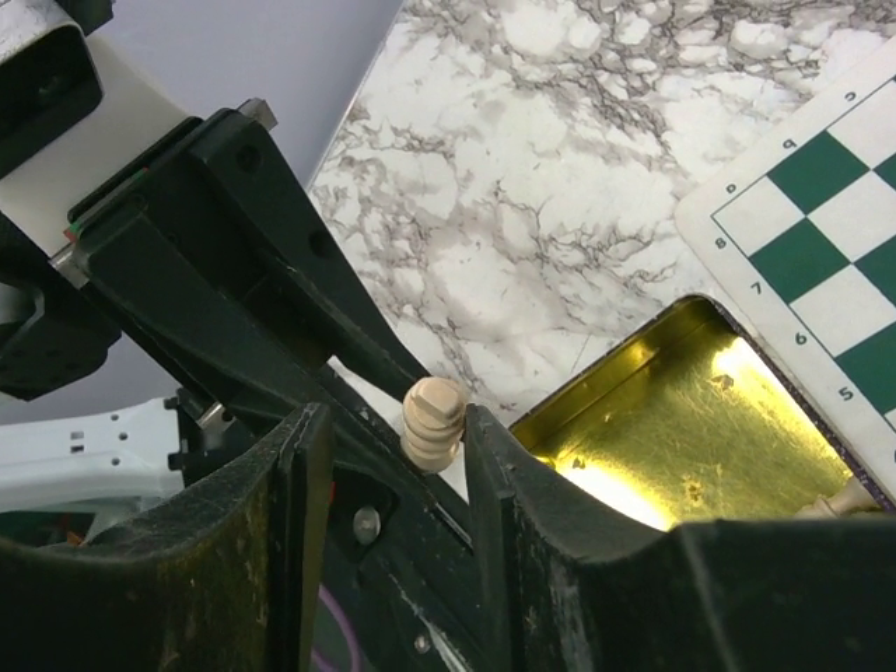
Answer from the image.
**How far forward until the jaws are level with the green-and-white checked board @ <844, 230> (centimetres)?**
The green-and-white checked board @ <844, 230>: 17 centimetres.

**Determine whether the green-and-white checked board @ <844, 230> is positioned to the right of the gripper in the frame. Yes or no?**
yes

